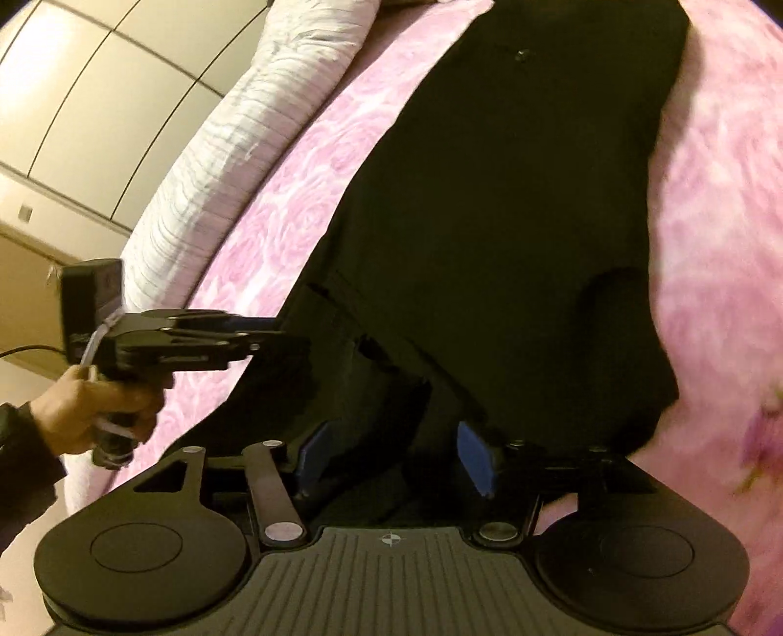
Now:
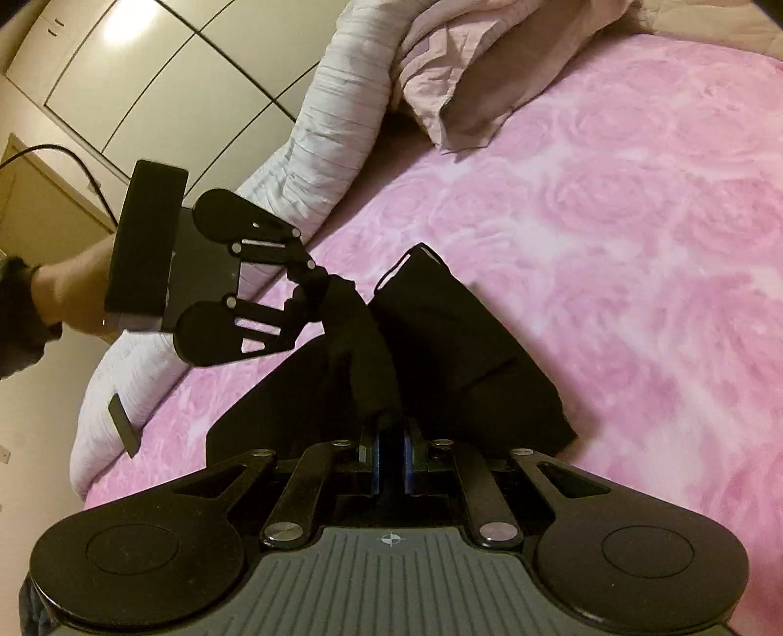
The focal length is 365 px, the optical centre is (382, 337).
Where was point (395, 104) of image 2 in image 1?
out of view
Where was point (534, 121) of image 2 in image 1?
out of view
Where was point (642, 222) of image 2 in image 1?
out of view
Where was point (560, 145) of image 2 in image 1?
out of view
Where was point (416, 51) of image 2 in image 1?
out of view
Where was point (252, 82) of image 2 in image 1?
[168, 69]
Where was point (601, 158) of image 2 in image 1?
out of view
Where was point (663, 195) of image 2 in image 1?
out of view
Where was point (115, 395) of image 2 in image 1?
hidden
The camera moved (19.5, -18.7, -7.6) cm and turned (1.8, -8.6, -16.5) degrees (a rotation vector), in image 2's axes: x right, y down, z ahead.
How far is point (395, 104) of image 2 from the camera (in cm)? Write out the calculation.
Match in image 1: out of view, so can't triangulate
Depth by eye ~ 46.3 cm
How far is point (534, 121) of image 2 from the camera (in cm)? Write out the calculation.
Match in image 1: out of view, so can't triangulate
Depth by eye ~ 36.7 cm
